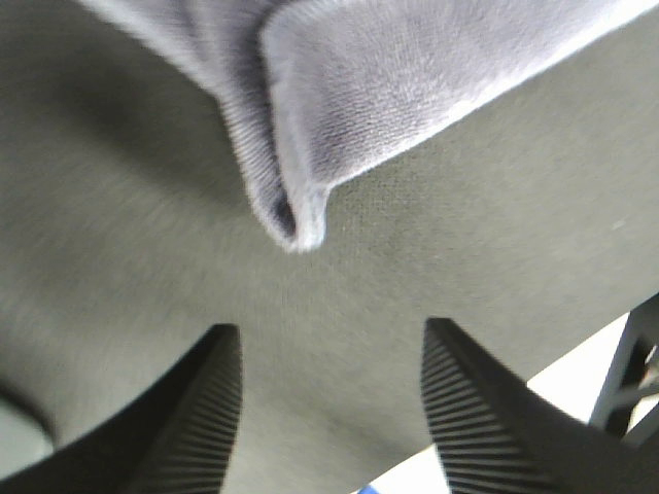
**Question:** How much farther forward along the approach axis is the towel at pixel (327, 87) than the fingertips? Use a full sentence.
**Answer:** The axial distance from the jaws to the towel at pixel (327, 87) is 2.3 in.

